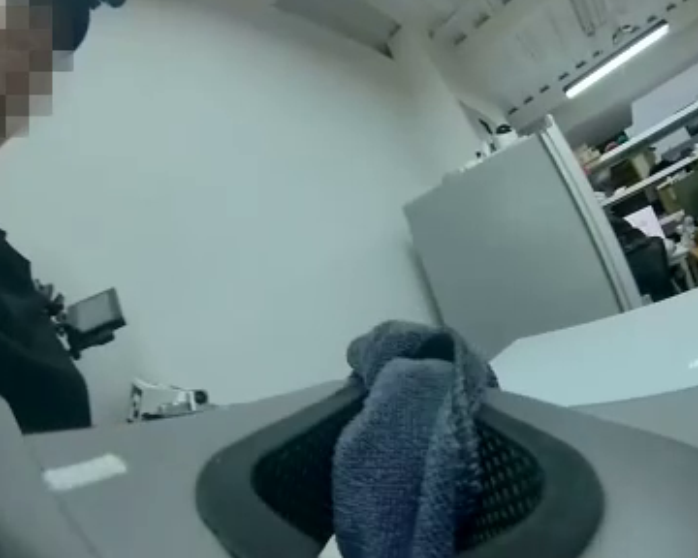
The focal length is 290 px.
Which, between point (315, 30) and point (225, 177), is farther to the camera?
point (315, 30)

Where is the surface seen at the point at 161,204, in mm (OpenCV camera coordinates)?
(-473, -172, 684)

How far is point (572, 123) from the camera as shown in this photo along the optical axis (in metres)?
2.428

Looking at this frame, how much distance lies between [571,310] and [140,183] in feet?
3.794

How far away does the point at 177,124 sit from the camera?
754mm

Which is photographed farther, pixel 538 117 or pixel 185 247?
pixel 538 117

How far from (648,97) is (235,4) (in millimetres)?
4169

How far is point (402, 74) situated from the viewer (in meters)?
1.568

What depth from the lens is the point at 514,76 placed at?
2135 mm

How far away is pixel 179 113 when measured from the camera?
76.7 cm

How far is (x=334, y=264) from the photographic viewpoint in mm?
902

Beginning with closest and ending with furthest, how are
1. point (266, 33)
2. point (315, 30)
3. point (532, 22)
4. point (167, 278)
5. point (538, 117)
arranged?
point (167, 278) → point (266, 33) → point (315, 30) → point (532, 22) → point (538, 117)

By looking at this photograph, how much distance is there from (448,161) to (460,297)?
0.902 m

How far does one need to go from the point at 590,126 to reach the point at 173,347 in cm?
406.8

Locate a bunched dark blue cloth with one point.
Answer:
[404,434]

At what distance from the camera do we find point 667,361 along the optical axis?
0.605 ft

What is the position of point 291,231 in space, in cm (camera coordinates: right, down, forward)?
(-16.9, -13.6, 86.0)

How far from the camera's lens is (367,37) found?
1.592 m
